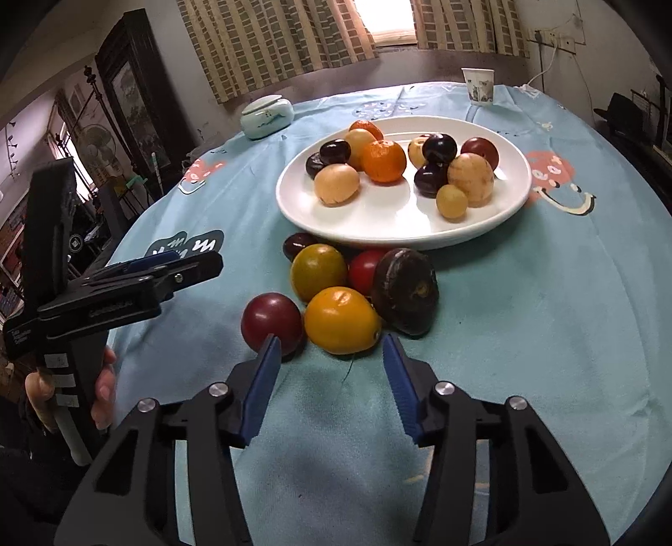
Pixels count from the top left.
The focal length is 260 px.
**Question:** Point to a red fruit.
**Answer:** (x=367, y=271)

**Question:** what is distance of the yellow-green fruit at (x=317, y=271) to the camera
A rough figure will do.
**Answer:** 6 inches

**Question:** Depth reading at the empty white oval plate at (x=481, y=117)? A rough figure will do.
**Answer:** not visible

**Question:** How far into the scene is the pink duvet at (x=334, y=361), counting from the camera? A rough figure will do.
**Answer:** not in the image

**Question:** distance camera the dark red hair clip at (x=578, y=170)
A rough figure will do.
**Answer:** dark red hair clip not visible

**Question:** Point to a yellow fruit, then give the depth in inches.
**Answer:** (x=341, y=320), 5 inches

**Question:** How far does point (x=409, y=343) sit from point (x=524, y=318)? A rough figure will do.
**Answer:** 3 inches

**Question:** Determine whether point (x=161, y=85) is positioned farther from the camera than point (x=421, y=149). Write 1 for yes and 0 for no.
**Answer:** 1

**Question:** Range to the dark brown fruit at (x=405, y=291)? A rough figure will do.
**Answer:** 5 inches

